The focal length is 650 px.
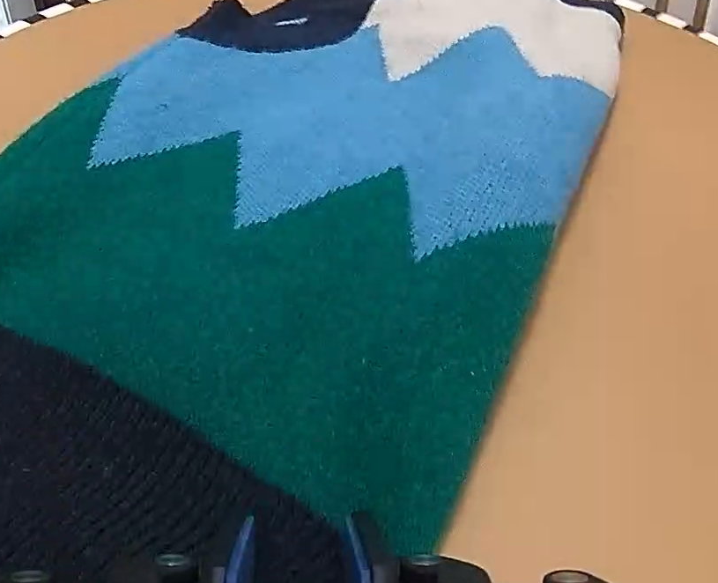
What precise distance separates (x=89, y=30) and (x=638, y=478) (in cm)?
50.6

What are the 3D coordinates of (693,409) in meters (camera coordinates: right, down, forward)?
(0.141, 0.045, 0.248)

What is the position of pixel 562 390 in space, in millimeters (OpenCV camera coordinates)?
(81, 37, 252)

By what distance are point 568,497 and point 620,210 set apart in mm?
177

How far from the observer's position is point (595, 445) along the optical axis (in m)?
0.236

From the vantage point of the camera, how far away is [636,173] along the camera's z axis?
36.0cm

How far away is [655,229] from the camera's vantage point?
0.327 meters

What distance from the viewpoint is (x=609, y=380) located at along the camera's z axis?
258 millimetres

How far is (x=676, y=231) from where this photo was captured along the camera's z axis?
326mm

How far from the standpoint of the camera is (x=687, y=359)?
0.266 meters

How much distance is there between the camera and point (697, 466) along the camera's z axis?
0.229m

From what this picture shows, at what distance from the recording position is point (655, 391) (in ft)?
0.837

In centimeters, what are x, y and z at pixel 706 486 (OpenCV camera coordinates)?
(13.7, 7.0, 22.2)

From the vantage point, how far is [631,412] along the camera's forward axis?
24.8 centimetres
